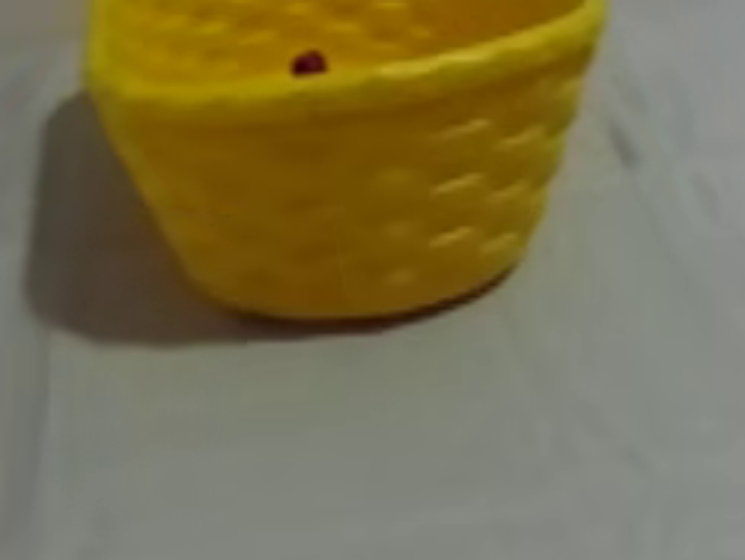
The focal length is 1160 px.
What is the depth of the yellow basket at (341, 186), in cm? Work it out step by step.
Physical size ≈ 17.0 cm
Edge pixels: (93, 92), (576, 92)
Size in pixels = 576 − 93 = 483 px
Distance from the camera = focal length × physical size ÷ size in pixels = 1160 × 17.0 ÷ 483 = 40.8 cm
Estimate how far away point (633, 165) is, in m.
0.512
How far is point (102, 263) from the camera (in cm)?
49.2
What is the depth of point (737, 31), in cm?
60.6
